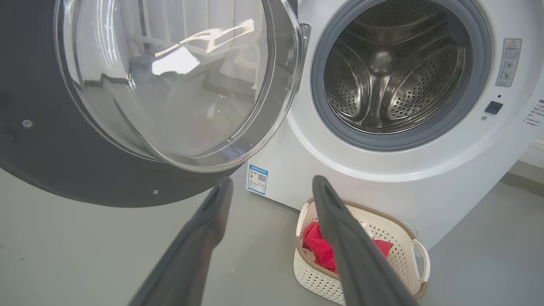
As far as I can tell, the spot at (263, 179) is 0.690 metres from the camera.
In this image, the depth of the spot at (63, 293) is roughly 0.428 metres.
The z-distance from the camera to the spot at (432, 129) is 0.453 metres.
Going straight from the spot at (263, 179) to the spot at (63, 293) covers 0.561 metres.
From the viewpoint of this photo, the spot at (406, 190) is 0.532 metres away.
